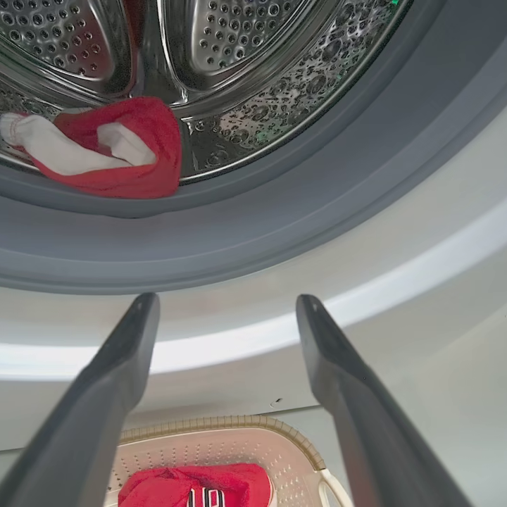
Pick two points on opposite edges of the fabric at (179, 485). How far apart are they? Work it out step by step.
Real size ≈ 14.6 cm
Edges: (124, 485), (271, 485)
Apparent size = 271 − 124 = 147 px
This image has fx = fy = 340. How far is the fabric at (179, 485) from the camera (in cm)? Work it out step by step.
Distance from the camera = focal length × real size ÷ apparent size = 340 × 14.6 ÷ 147 = 33.8 cm
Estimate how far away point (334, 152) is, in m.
0.174
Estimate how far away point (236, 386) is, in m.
0.304
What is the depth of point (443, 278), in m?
0.212
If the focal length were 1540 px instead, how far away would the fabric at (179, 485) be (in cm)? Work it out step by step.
Distance from the camera = focal length × real size ÷ apparent size = 1540 × 14.6 ÷ 147 = 153.0 cm
